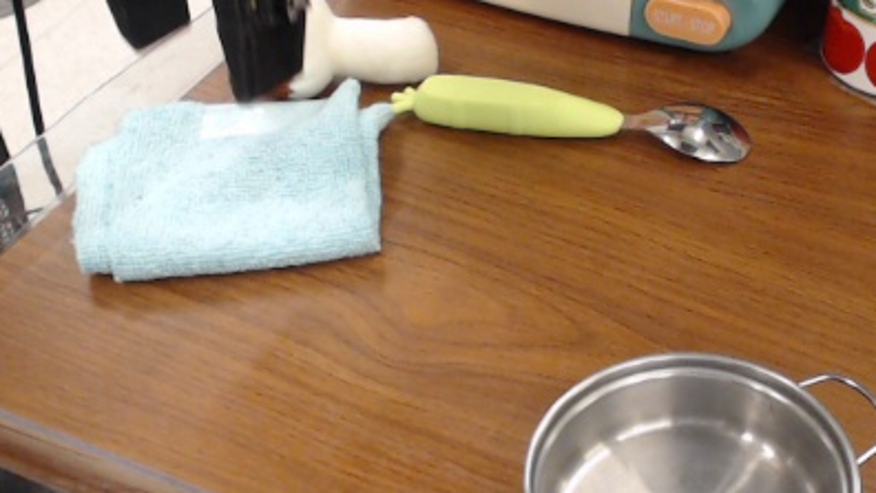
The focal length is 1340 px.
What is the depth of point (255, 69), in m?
0.444
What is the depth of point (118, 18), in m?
0.474
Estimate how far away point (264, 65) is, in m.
0.455
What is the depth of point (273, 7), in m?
0.430
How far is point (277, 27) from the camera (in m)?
0.453
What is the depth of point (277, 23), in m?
0.452
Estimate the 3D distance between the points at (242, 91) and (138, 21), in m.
0.060
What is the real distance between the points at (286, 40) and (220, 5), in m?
0.032
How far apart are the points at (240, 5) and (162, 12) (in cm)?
7.6
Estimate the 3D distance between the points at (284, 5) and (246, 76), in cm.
3.2
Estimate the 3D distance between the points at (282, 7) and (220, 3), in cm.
2.1
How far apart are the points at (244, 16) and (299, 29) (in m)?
0.027
